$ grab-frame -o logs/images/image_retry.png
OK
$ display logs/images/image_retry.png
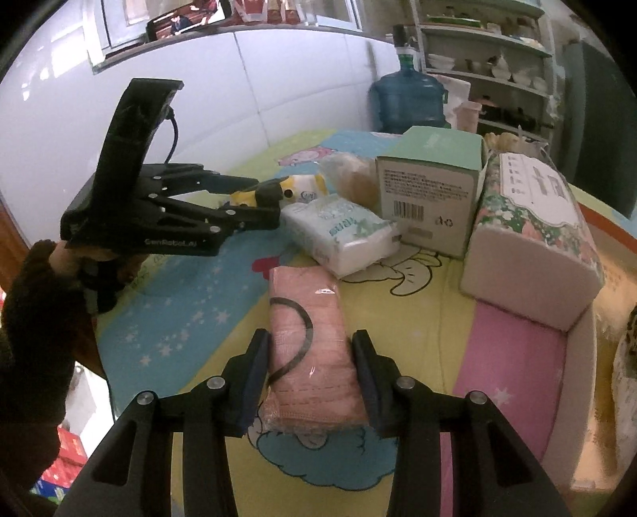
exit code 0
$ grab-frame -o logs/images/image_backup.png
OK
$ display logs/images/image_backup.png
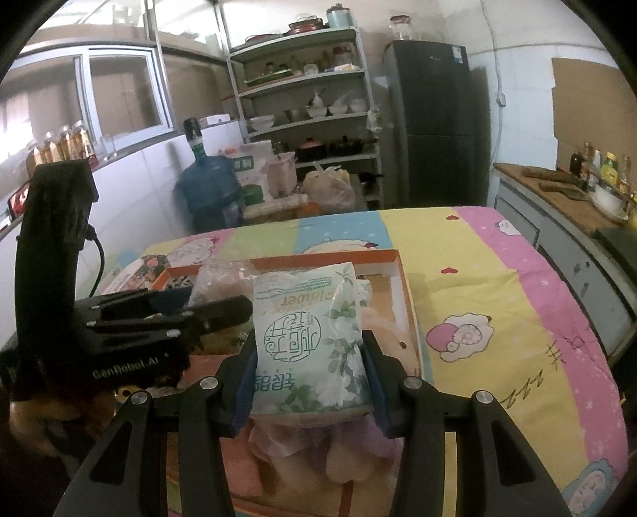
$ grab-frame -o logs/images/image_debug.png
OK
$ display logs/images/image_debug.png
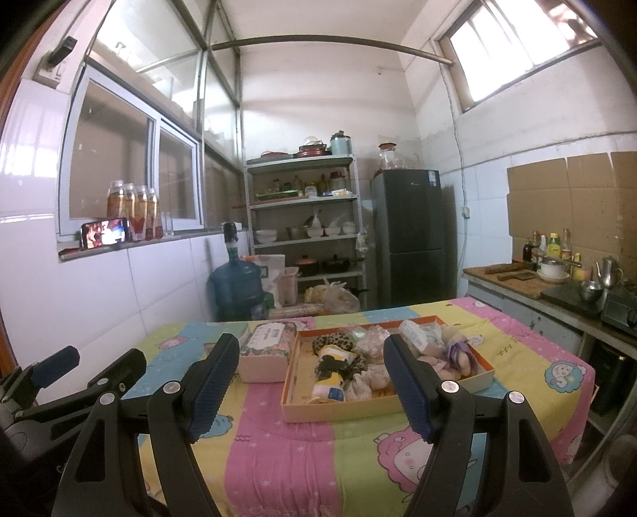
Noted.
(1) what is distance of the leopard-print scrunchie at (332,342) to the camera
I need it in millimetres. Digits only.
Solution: 400
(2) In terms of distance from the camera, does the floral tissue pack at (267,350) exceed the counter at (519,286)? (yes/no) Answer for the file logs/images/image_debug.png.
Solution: No.
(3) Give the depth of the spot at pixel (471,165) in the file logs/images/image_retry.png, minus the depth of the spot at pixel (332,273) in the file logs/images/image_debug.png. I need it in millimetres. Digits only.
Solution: -2110
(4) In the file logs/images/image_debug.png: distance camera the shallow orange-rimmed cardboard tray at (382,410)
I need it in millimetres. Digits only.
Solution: 265
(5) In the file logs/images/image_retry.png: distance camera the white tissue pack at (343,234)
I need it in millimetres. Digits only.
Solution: 135
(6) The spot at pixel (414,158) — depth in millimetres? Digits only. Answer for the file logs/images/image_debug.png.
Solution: 2390
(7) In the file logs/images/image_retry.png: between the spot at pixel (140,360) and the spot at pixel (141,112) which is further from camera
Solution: spot at pixel (140,360)
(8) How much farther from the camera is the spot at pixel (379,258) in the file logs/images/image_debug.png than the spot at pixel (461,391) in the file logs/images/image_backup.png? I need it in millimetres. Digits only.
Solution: 2209
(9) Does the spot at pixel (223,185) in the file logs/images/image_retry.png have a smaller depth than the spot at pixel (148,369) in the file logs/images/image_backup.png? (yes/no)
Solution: No.
